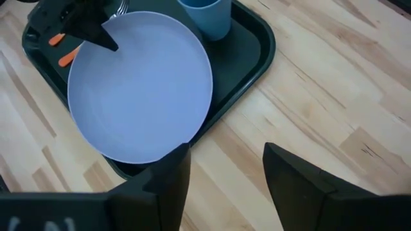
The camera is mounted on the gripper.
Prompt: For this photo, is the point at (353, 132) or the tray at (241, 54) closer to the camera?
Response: point at (353, 132)

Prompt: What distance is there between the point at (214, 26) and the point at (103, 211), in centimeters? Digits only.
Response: 33.0

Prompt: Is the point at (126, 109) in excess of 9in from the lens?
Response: yes

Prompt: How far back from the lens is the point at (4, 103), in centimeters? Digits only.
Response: 48.2

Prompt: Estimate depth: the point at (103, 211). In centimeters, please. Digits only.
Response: 3.5

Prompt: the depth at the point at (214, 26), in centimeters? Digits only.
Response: 32.3

